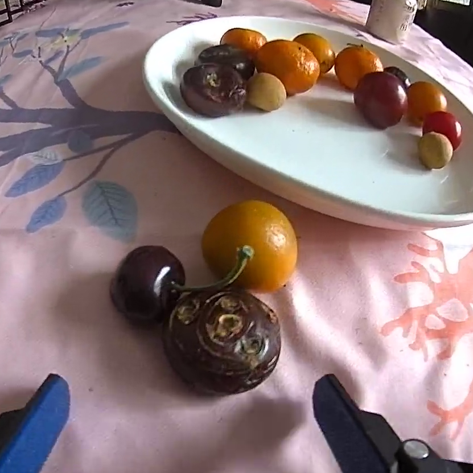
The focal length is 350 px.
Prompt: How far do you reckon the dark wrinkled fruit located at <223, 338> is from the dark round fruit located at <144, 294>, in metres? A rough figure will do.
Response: I get 0.03 m.

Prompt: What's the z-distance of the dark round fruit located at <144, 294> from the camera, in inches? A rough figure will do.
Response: 5 in from the camera.

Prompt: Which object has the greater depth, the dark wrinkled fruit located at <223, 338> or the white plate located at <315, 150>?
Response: The white plate is further.

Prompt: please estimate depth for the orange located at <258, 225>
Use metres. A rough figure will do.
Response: 0.12 m, roughly.

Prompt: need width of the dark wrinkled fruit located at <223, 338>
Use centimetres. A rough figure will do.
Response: I'd estimate 4 cm.

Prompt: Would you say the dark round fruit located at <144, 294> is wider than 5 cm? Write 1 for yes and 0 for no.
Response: 0

